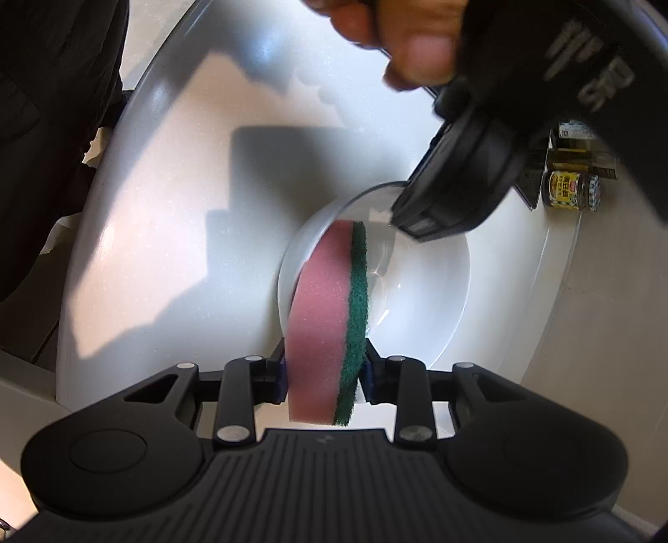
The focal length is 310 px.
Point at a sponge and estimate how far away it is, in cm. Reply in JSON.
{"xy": [330, 304], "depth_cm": 11.5}
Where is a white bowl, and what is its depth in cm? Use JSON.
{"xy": [418, 283], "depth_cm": 25.7}
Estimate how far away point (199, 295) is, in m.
0.214
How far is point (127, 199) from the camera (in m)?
0.174
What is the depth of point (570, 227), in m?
0.416
